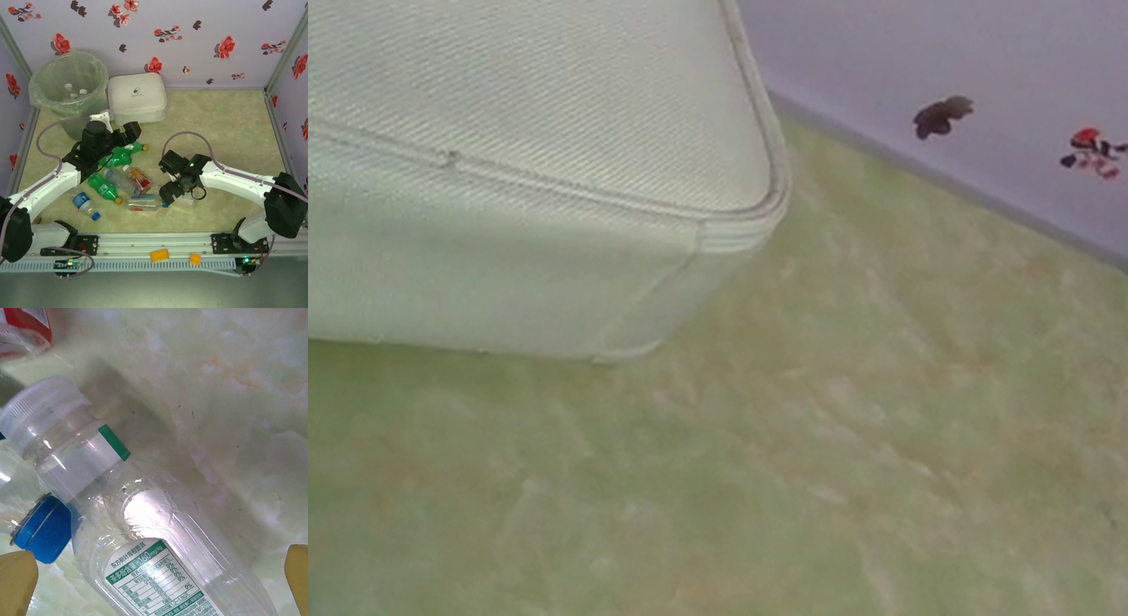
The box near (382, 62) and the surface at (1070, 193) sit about 57.8 centimetres from each other.
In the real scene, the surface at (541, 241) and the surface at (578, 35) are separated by 7.6 centimetres, point to point.
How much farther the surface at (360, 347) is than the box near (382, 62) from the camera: 5.5 centimetres.
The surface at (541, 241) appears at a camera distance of 30.2 centimetres.
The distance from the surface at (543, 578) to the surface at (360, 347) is 9.7 centimetres.
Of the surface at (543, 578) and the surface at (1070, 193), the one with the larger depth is the surface at (1070, 193).
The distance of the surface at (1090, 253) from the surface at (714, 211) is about 53.6 centimetres.
